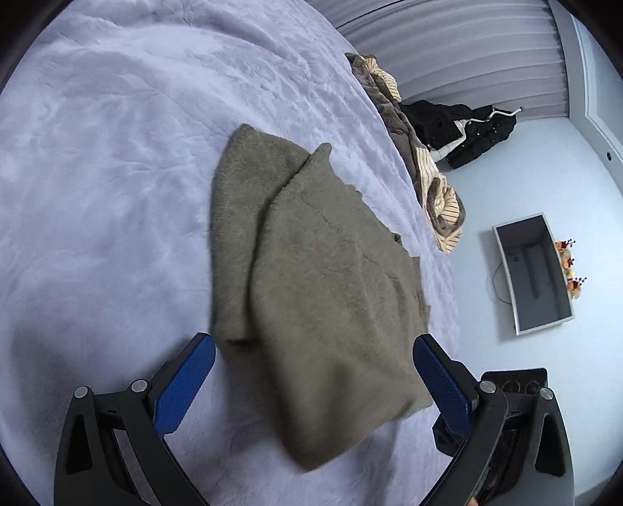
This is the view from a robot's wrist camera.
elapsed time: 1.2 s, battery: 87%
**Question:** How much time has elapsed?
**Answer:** The elapsed time is 1.2 s.

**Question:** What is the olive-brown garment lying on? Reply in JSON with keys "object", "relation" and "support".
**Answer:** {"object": "olive-brown garment", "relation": "on", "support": "pale lavender bedspread"}

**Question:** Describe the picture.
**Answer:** A gripper with blue pads is held over a partly folded olive-brown garment on a pale lavender bedspread, with other clothes, curtains and a wall-mounted screen in the background.

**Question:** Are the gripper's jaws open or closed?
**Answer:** The gripper's jaws are open.

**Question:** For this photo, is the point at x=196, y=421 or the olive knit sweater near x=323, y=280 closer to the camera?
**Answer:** point at x=196, y=421

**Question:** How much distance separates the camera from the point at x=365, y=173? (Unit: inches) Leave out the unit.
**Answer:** 13.8

